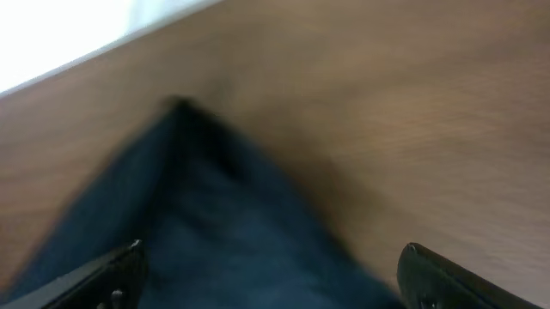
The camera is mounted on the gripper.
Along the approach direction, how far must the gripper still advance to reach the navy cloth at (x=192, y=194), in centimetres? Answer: roughly 10.4 cm
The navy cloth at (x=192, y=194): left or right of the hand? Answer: left
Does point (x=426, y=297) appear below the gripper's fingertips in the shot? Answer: yes
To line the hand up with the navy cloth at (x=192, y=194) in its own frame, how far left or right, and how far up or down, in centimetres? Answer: left 6.1 cm and down 4.3 cm
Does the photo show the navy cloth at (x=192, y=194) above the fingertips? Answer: yes
